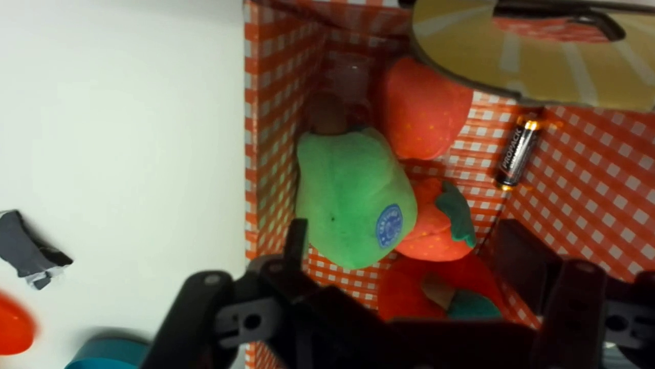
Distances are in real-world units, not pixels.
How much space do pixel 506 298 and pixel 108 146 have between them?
0.29m

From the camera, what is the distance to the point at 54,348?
40.5cm

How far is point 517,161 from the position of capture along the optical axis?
0.22m

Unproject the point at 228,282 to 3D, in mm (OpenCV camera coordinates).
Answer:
(-30, 28, 109)

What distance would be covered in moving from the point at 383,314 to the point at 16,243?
30.3 centimetres

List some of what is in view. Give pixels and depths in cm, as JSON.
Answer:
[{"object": "battery", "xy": [517, 154], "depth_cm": 22.2}, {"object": "red-and-white checked box", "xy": [253, 169], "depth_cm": 14.4}, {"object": "light green pear plush", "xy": [353, 200], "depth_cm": 17.0}, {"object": "red tomato-like plush", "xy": [435, 287], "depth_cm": 22.3}]

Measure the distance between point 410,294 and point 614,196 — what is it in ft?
0.39

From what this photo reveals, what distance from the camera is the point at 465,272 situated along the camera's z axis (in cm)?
23.4

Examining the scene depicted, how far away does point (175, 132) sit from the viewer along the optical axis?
0.25 m

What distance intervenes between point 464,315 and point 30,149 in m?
0.31

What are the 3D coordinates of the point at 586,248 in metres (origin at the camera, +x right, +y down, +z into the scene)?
(0.130, 0.032, 0.190)

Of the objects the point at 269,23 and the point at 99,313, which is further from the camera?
the point at 99,313

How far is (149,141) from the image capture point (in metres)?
0.26

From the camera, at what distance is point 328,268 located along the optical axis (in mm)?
291

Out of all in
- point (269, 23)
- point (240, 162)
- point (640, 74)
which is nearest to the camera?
point (640, 74)

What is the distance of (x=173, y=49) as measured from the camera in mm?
222

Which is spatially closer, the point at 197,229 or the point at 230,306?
the point at 230,306

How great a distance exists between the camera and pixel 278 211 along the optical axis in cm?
18.3
